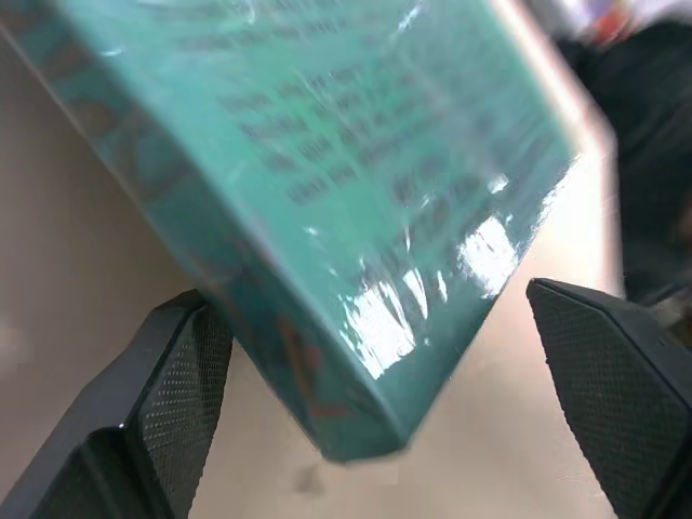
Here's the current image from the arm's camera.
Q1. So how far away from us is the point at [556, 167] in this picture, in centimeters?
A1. The camera is 15.6 cm from the point at [556, 167].

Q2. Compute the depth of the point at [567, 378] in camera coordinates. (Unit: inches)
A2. Roughly 3.5 in from the viewpoint.

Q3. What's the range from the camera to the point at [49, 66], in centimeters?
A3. Close to 7.5 cm.

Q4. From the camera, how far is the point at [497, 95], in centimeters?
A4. Roughly 14.8 cm from the viewpoint.

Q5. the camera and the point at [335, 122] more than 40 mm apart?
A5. Yes

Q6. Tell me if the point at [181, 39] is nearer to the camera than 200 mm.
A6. Yes

